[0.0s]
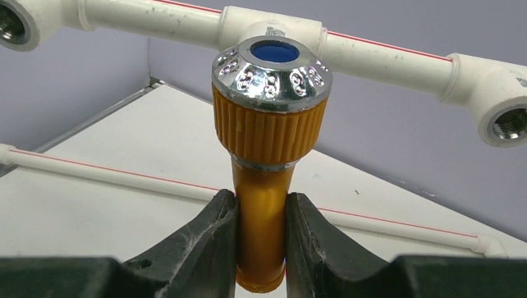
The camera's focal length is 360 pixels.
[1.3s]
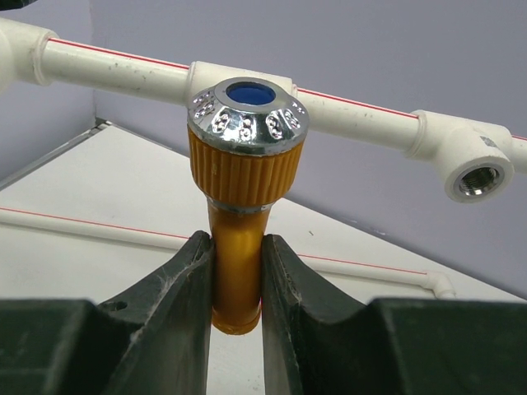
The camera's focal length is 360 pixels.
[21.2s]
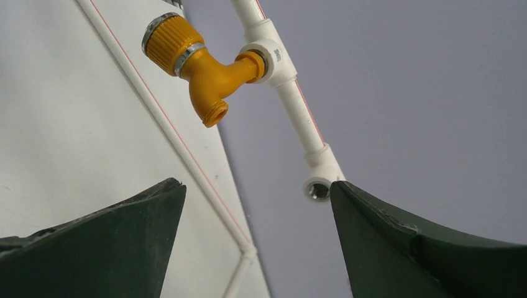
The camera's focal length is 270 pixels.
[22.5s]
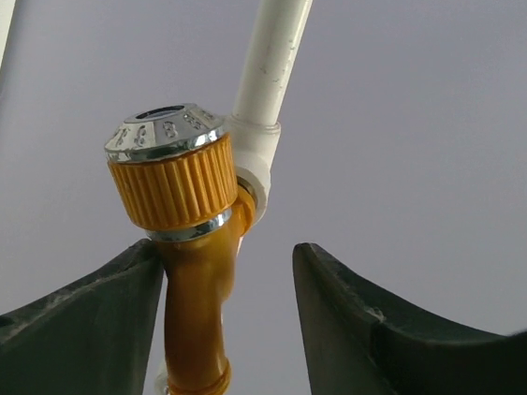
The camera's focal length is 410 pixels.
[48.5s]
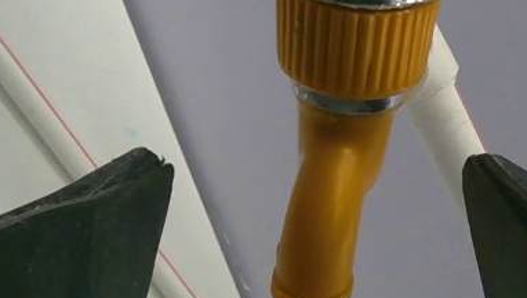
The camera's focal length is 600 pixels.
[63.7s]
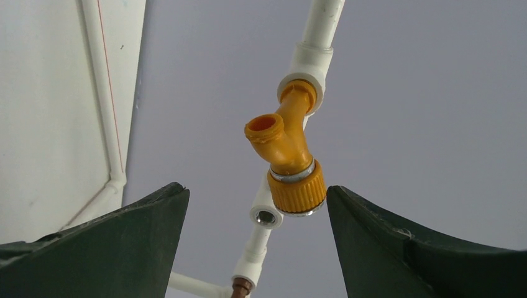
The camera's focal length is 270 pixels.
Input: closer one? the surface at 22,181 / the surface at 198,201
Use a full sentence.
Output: Of the surface at 22,181 and the surface at 198,201, the camera is closer to the surface at 22,181.
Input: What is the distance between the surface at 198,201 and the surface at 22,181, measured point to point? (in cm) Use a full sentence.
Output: Between the surface at 198,201 and the surface at 22,181, the distance is 37.3cm.
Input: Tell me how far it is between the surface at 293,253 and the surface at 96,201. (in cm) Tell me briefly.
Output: Straight-line distance, the surface at 293,253 to the surface at 96,201: 50.0cm.
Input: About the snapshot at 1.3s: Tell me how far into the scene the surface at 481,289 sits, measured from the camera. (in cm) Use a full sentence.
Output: As far as I can tell, the surface at 481,289 is 70.6cm from the camera.
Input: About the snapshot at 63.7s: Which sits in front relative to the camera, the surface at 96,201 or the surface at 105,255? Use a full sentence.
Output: From the camera's viewpoint, the closer of the surface at 96,201 and the surface at 105,255 is the surface at 105,255.
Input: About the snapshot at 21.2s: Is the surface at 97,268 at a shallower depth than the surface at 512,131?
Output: yes
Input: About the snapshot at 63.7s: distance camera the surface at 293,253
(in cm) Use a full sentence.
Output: The image puts the surface at 293,253 at a depth of 71.6cm.
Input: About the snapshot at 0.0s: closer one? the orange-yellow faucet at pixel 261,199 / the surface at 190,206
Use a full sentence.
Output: Between the orange-yellow faucet at pixel 261,199 and the surface at 190,206, the one more in the foreground is the orange-yellow faucet at pixel 261,199.
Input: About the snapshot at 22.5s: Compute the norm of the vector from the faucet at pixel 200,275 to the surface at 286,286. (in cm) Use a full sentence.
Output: The estimated distance from the surface at 286,286 to the faucet at pixel 200,275 is 54.0cm.
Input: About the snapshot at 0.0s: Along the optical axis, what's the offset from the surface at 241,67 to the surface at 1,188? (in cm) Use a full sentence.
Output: The camera's distance to the surface at 1,188 is greater than its distance to the surface at 241,67 by 46.0cm.
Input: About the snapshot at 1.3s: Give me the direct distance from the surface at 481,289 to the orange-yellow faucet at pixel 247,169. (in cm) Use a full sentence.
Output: The surface at 481,289 and the orange-yellow faucet at pixel 247,169 are 76.3cm apart.
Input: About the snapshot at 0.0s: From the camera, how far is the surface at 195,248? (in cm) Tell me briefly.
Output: The camera is separated from the surface at 195,248 by 8.4cm.
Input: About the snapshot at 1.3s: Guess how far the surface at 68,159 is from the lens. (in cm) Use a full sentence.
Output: Seen from the camera, the surface at 68,159 lies at a depth of 69.7cm.
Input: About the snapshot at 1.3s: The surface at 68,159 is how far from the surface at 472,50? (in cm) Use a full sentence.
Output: The distance separating the surface at 472,50 and the surface at 68,159 is roughly 73.2cm.
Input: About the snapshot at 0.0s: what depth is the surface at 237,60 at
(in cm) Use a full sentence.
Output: Along the camera's viewing axis, the surface at 237,60 is 10.5cm out.
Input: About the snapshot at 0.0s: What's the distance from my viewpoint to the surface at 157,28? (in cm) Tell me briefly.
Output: The surface at 157,28 sits 22.2cm from the camera.
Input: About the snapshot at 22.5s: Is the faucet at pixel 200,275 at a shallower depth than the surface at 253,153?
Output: yes
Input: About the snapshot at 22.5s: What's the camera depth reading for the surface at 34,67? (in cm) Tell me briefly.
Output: The surface at 34,67 appears at a camera distance of 58.4cm.
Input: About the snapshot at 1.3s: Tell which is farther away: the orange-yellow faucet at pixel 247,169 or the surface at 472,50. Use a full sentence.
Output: From the camera's viewpoint, the farther of the orange-yellow faucet at pixel 247,169 and the surface at 472,50 is the surface at 472,50.
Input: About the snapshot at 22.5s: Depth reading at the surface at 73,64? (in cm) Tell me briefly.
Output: Measured from the camera, the surface at 73,64 is 59.2cm away.
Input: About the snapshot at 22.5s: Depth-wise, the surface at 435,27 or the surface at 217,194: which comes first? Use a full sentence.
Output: Depth-wise, of the surface at 435,27 and the surface at 217,194, the nearer is the surface at 217,194.
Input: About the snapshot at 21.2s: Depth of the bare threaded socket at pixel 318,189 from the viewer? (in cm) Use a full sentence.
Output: The distance between the lens and the bare threaded socket at pixel 318,189 is 29.2cm.
